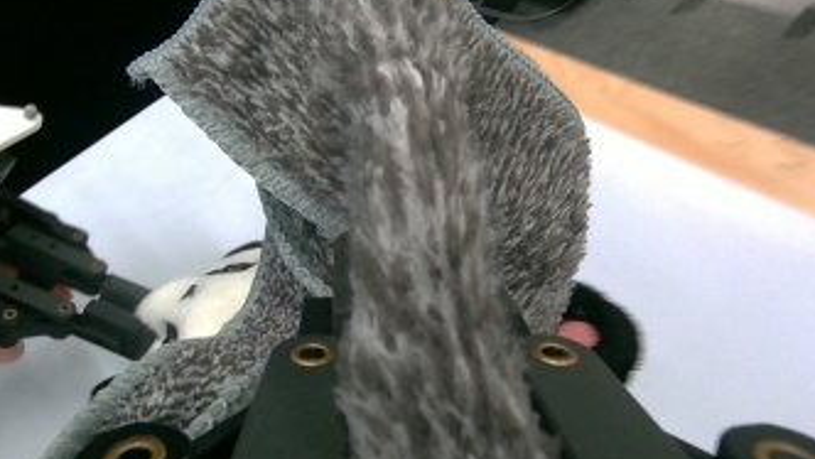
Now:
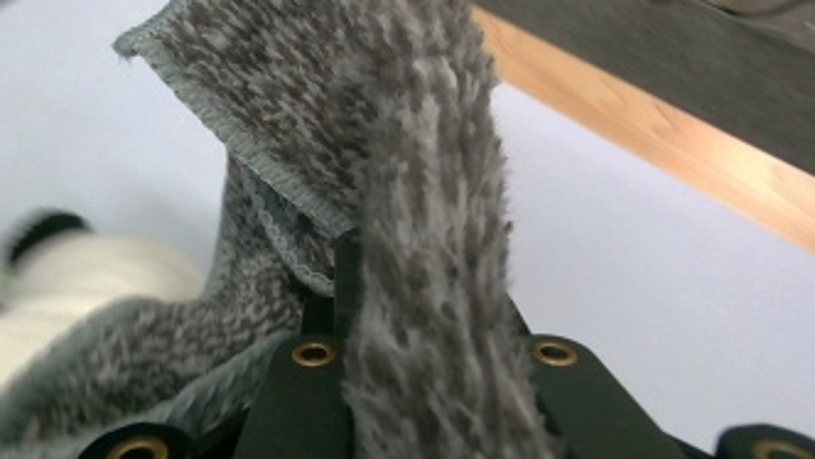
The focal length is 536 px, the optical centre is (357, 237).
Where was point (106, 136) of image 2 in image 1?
[253, 194]
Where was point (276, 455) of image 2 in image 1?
on the gripper
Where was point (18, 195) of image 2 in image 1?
[184, 244]
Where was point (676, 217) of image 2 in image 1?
[805, 253]
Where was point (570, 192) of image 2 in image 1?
[685, 231]
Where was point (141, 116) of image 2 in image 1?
hidden
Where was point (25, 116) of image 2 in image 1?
[190, 180]
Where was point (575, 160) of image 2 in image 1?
[689, 201]
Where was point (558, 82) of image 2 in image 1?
[668, 127]
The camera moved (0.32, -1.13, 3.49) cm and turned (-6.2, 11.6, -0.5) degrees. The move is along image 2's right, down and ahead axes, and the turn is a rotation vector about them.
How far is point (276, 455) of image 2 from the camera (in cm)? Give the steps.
In image 1: it moves with the camera, so can't triangulate
Estimated depth ≈ 5.9 cm
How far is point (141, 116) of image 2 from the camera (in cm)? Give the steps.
In image 1: hidden, so can't triangulate
Estimated depth ≈ 35.4 cm
